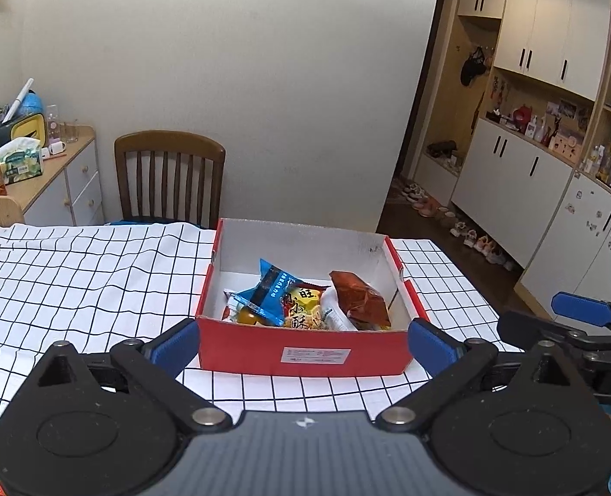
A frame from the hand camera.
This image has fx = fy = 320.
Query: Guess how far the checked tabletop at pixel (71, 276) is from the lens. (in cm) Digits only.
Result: 45.3
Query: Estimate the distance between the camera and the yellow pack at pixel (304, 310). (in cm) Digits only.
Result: 43.4
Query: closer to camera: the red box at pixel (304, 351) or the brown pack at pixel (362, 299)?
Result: red box
